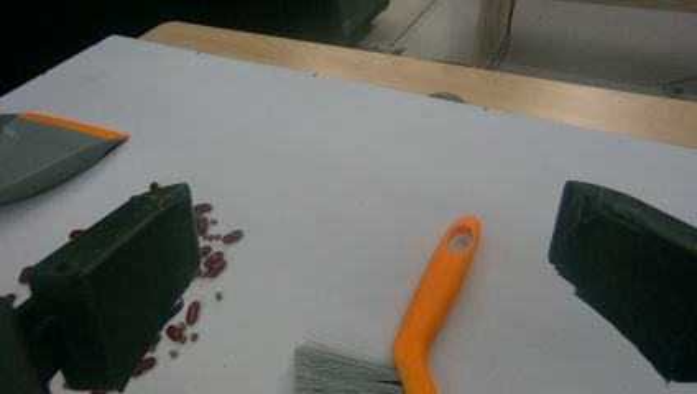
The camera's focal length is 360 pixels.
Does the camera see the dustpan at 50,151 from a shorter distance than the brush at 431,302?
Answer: No.
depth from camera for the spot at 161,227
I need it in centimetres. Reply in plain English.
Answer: Somewhere near 7.2 cm.
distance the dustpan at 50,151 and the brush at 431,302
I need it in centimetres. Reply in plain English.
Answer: 42.9 cm
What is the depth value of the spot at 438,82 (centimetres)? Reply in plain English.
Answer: That's 42.4 cm.
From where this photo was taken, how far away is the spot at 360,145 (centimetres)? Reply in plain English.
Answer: I'd say 33.8 cm.
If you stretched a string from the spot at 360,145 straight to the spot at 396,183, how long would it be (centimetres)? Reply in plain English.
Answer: 6.0 cm
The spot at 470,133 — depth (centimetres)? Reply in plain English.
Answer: I'd estimate 33.2 cm.
